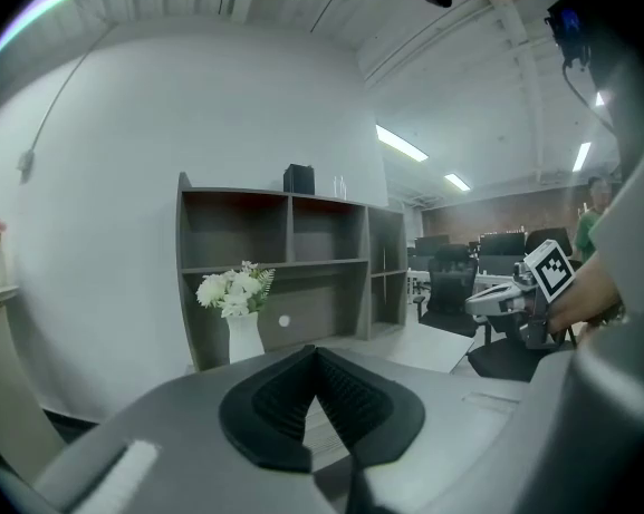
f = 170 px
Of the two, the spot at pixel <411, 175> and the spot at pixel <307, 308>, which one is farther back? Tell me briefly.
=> The spot at pixel <411, 175>.
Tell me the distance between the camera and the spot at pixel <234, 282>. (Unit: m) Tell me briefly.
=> About 0.331 m.
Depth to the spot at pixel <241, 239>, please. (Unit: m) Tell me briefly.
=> That's 0.538 m.
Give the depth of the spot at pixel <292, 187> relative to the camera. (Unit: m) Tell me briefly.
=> It's 0.531 m away.
